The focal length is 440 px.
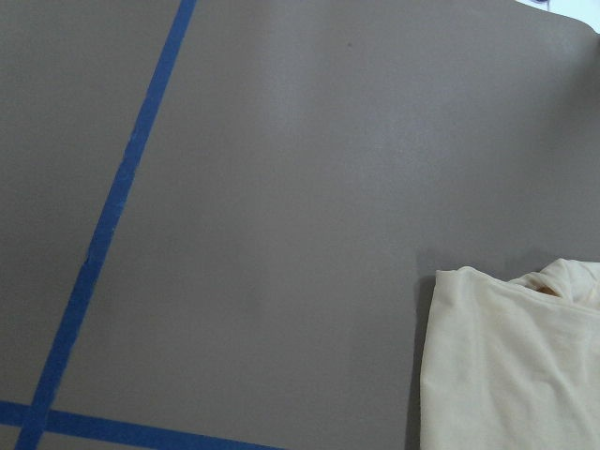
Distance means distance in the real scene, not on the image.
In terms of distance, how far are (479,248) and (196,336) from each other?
20.0cm

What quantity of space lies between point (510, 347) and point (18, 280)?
295mm

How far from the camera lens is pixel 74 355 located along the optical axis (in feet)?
0.721

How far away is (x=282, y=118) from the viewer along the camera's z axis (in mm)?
294

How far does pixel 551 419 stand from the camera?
0.279 meters

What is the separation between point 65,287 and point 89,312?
1.9 cm

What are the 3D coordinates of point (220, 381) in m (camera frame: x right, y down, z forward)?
(-0.043, 0.082, 0.234)

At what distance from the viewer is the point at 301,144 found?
291 millimetres

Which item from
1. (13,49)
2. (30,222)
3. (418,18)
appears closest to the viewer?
(30,222)

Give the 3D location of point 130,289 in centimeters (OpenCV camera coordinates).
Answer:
(-9.2, 3.3, 23.6)

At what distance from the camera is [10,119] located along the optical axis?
0.245 metres

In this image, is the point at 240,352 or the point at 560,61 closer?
the point at 240,352

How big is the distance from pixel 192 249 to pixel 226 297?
0.034 metres

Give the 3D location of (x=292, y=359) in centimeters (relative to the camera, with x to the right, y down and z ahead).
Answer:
(-0.4, 7.5, 24.8)

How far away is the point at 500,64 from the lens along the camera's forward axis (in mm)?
365

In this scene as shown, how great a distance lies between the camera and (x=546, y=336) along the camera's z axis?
11.56 inches

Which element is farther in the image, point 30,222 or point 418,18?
point 418,18

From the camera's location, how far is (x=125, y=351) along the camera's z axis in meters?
0.226

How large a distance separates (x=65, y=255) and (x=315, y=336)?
0.145 metres

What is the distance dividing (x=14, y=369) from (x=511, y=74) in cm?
40.3

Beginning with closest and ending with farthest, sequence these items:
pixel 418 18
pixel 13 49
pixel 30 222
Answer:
1. pixel 30 222
2. pixel 13 49
3. pixel 418 18

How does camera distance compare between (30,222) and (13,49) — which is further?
(13,49)

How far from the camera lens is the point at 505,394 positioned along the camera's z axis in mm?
277
